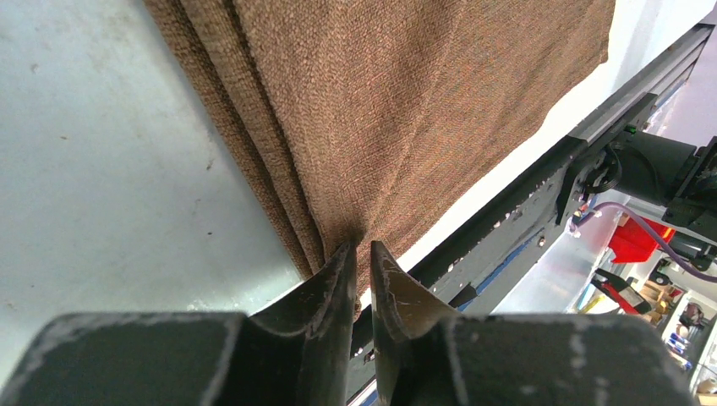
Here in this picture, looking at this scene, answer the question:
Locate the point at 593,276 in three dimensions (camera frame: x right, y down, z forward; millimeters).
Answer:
(559, 171, 865)

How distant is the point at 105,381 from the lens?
31mm

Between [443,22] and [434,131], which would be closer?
[443,22]

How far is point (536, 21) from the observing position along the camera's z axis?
0.172 meters

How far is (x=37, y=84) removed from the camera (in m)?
0.067

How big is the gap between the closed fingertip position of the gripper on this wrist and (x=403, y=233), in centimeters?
2.9

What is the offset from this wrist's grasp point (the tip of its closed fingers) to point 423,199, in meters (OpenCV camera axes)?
(0.031, -0.020, 0.019)

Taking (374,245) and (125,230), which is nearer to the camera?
(125,230)

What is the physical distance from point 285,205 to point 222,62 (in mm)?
47

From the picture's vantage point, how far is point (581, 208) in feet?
1.268

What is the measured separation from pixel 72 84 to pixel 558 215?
14.88 inches

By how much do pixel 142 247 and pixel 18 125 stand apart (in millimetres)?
37

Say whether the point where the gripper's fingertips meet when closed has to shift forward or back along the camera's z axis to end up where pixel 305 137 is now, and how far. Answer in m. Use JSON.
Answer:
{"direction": "back", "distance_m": 0.043}

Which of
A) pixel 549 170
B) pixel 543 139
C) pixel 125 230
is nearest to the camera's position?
pixel 125 230

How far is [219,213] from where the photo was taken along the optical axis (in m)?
0.104

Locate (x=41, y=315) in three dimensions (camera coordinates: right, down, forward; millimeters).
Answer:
(-74, 26, 84)

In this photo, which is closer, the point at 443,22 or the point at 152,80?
the point at 152,80

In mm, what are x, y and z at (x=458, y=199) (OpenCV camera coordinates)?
(51, -3, 189)

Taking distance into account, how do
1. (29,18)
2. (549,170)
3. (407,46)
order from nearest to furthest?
(29,18), (407,46), (549,170)

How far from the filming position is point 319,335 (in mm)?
65

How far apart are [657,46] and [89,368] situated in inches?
19.17

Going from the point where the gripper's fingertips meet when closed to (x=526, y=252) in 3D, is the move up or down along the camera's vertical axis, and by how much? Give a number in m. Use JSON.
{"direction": "down", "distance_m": 0.026}

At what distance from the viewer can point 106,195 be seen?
83 millimetres

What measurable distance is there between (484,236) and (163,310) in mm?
207

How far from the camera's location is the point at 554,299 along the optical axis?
59.0 centimetres

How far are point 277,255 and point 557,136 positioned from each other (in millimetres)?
238

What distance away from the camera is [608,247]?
814mm
